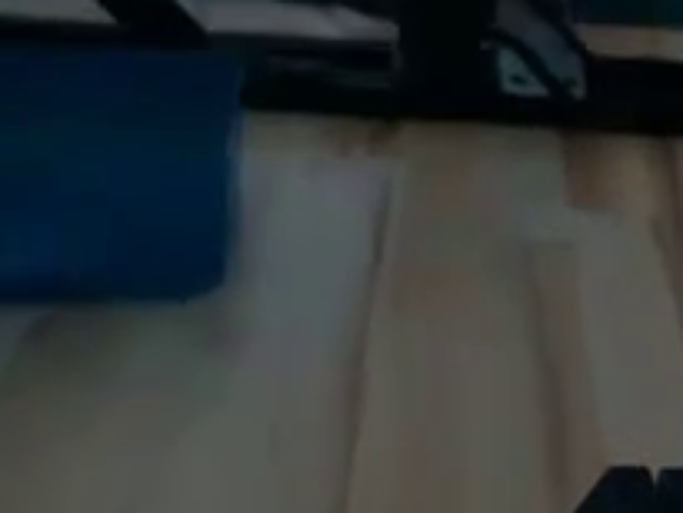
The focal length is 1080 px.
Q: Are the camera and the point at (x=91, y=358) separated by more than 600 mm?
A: No
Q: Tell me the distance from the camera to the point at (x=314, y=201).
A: 568 mm
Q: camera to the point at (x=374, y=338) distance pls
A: 462 mm
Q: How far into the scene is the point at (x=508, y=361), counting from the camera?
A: 446 mm
